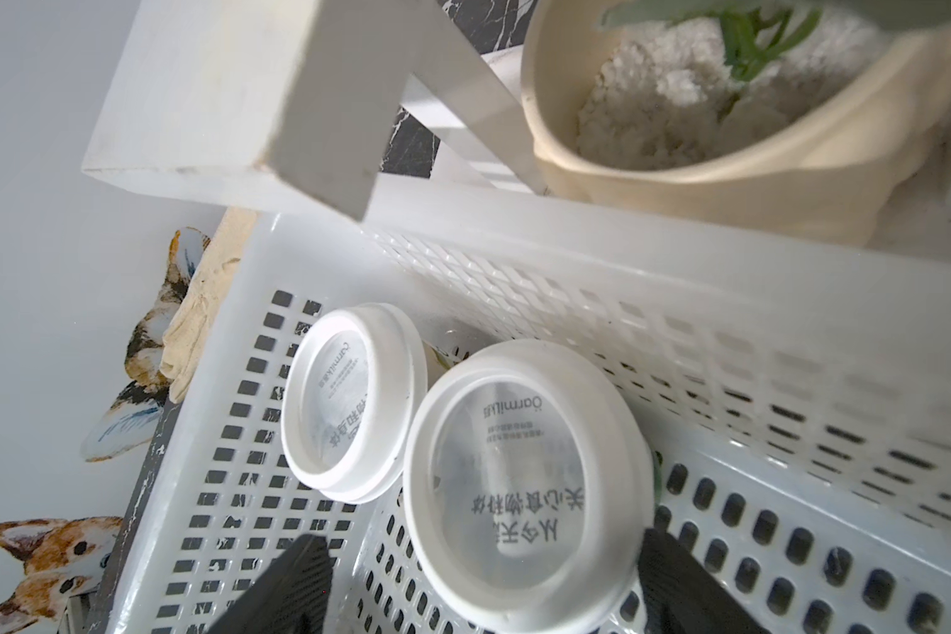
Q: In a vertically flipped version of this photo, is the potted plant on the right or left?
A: right
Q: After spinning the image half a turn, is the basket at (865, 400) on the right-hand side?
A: no
